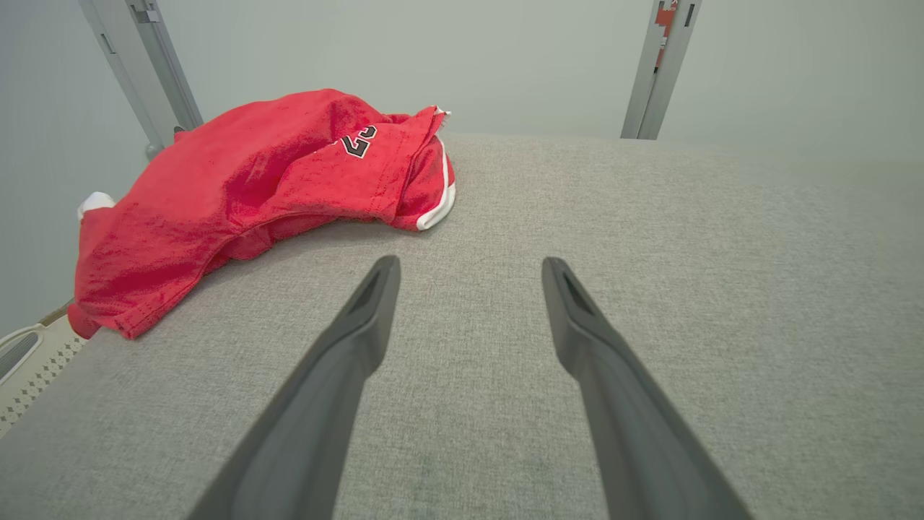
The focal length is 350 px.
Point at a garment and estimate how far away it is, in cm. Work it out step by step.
Location: (299, 161)
Opposite edges: (77, 262), (438, 128)
Apparent span = √((438 - 77)² + (262 - 128)²) = 385 px
Physical span ≈ 27.5 cm
Depth = focal length · physical span / apparent span = 350 · 27.5 / 385 = 25.0 cm
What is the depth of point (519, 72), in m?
0.69
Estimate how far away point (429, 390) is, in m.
0.18
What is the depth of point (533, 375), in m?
0.19
